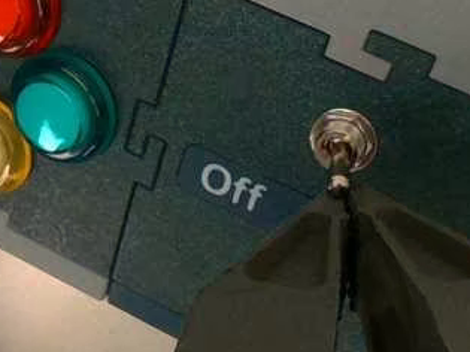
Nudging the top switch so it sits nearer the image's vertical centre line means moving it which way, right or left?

left

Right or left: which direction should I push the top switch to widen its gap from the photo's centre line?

right

